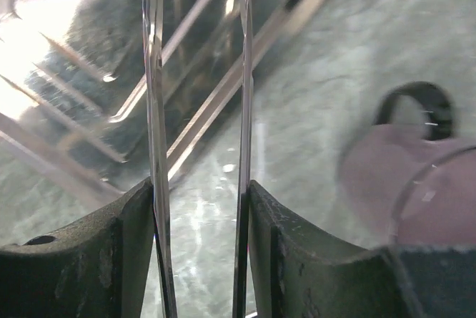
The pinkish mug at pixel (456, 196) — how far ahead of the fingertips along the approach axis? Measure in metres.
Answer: about 0.032 m
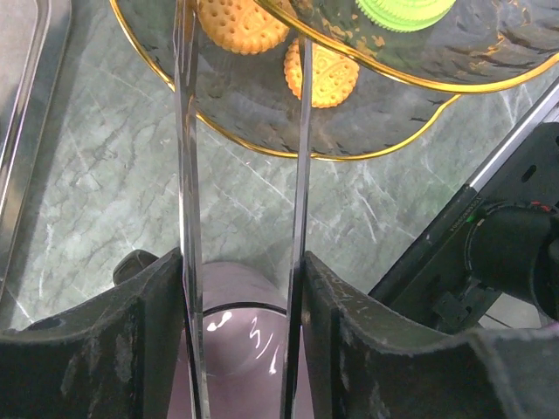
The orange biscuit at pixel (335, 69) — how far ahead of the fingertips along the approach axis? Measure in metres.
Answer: about 0.137 m
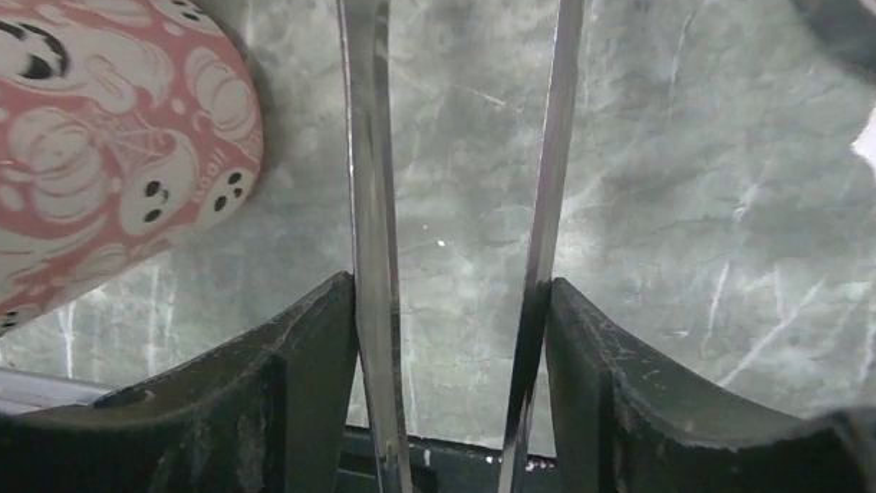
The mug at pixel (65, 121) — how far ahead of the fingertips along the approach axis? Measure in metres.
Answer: about 0.024 m
